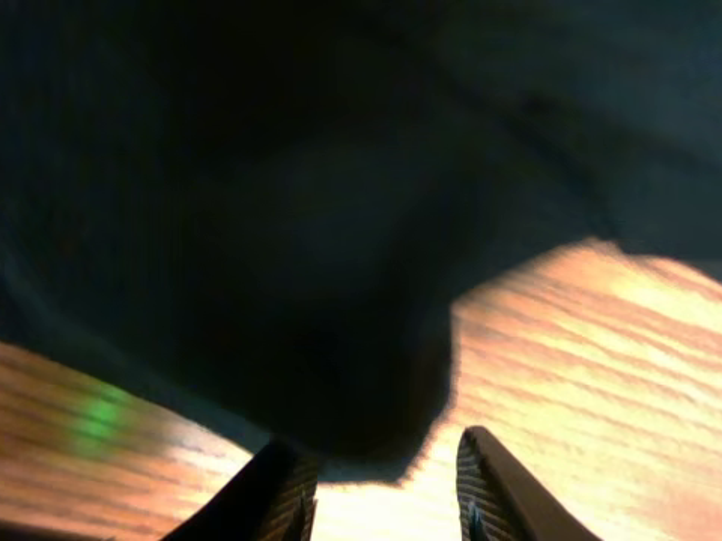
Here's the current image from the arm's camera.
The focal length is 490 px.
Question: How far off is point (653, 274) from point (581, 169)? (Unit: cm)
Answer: 2.8

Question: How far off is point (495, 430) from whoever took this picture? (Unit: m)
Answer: 0.123

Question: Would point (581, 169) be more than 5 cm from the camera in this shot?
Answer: Yes

